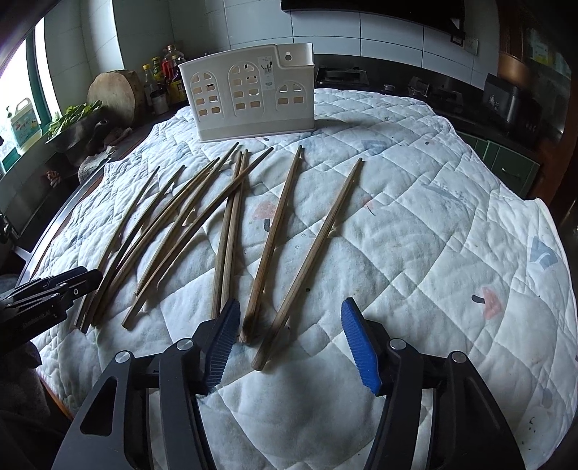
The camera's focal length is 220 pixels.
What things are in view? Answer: Brown tapered sticks, a white basket with holes, a quilted cloth, bottles in the background, and black gripper parts.
Q: distance between the point @ (x=248, y=94) and the cloth @ (x=434, y=235)? Answer: 28.7 centimeters
closer one? the spot at pixel (x=208, y=200) / the cloth @ (x=434, y=235) Answer: the cloth @ (x=434, y=235)
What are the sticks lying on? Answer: A white quilted cloth.
Could you estimate how far the point @ (x=248, y=94) is from the camera? Answer: 25.4 centimeters
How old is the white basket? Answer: Can't tell from the photo.
Distance of the point @ (x=344, y=75) from the lens? Answer: 64.7 centimeters
